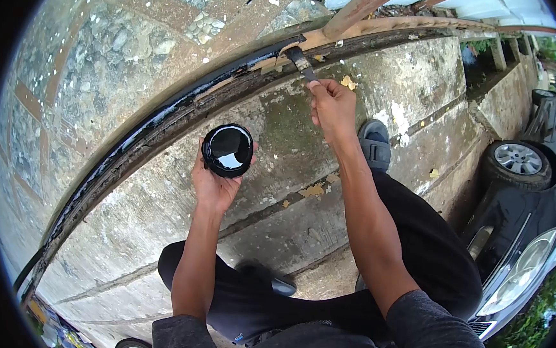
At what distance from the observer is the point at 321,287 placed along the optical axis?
2.523 feet

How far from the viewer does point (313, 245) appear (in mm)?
649

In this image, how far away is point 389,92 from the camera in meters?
0.48

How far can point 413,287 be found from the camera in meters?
0.20

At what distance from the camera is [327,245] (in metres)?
0.66

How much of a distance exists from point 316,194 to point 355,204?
10.87 inches

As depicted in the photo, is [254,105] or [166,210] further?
[166,210]

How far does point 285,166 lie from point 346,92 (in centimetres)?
26.7

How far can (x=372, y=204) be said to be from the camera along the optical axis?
0.27 meters

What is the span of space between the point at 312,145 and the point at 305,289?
639 mm

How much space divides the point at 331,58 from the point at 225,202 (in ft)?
1.57

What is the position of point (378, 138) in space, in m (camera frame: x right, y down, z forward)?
(0.280, -0.100, 0.493)

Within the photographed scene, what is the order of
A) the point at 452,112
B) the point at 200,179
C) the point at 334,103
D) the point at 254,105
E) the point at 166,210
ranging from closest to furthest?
the point at 334,103
the point at 200,179
the point at 254,105
the point at 166,210
the point at 452,112

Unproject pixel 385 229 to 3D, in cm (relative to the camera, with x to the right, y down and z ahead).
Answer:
(16.0, 8.5, 25.6)

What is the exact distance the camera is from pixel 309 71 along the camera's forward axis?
0.32 m

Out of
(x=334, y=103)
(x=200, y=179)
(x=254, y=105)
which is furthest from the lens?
(x=254, y=105)

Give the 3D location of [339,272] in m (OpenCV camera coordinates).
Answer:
(0.260, 0.433, 0.756)

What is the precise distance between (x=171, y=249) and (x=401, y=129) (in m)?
0.74

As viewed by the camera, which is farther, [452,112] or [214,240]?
[452,112]

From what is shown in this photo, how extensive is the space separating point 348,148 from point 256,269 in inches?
20.18

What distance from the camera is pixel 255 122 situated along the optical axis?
1.476ft

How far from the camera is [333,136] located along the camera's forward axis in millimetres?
287
